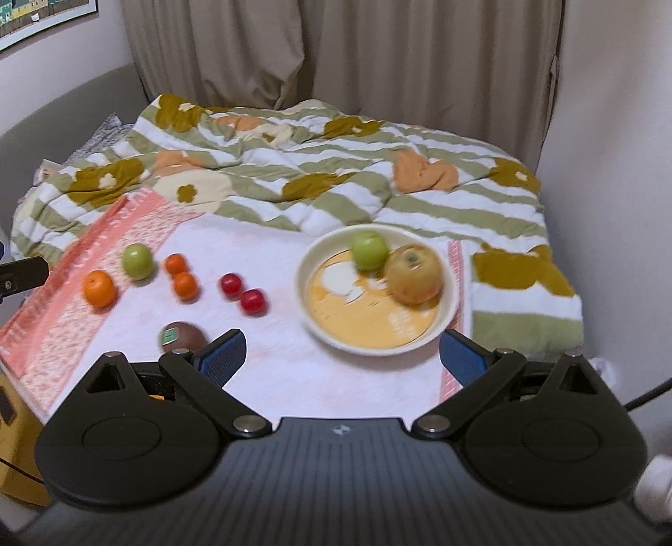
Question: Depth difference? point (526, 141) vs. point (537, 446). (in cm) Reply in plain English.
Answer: It's 113 centimetres deeper.

